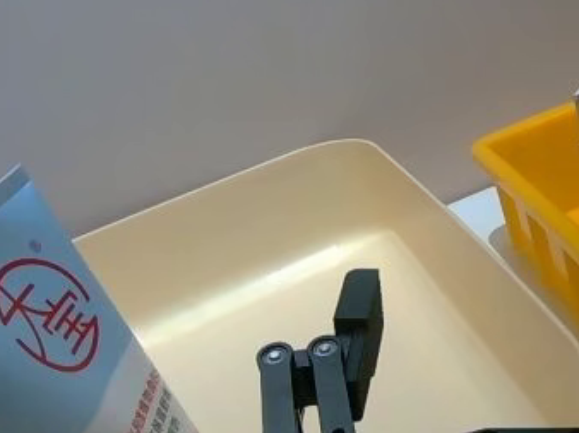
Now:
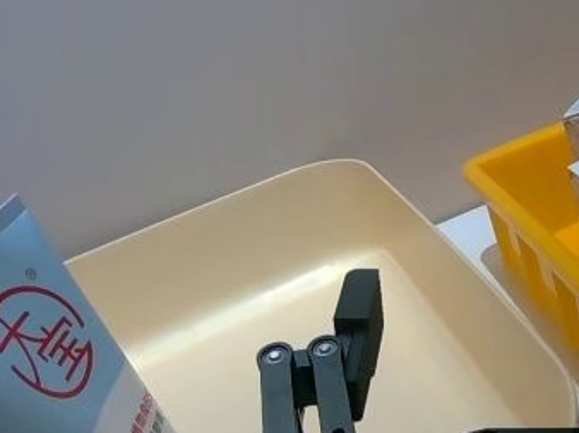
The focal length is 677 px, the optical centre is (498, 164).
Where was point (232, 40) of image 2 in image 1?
[238, 16]
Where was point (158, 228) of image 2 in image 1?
[164, 207]
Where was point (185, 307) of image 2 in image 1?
[192, 286]
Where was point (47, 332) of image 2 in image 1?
[52, 306]
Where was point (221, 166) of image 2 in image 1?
[228, 145]
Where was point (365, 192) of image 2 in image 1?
[373, 172]
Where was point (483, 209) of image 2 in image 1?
[493, 190]
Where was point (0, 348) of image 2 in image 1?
[5, 320]
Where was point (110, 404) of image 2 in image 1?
[116, 379]
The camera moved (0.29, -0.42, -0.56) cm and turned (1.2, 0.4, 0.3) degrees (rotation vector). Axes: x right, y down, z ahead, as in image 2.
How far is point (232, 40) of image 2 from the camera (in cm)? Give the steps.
Same point in image 1: (238, 16)
Lens distortion: small
With the camera's turn undone = (238, 16) rotated by (-1.2, -0.4, -0.3) degrees = (233, 32)
Parallax in y = 32 − 40 = -8 px, too small to triangulate
Depth by eye ≈ 42.8 cm
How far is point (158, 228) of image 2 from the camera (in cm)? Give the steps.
Same point in image 1: (164, 207)
Lens distortion: small
With the camera's turn undone = (164, 207) rotated by (-1.2, -0.4, -0.3) degrees = (158, 223)
Parallax in y = 223 − 228 = -5 px, too small to triangulate
Depth by eye ≈ 43.4 cm
